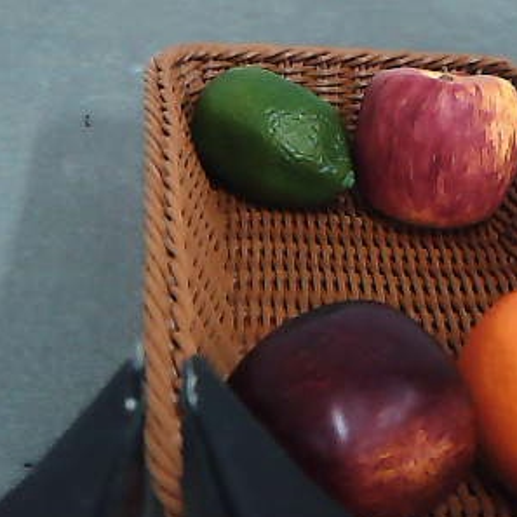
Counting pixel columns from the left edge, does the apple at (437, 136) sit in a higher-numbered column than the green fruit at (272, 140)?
yes

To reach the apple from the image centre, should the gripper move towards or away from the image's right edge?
towards

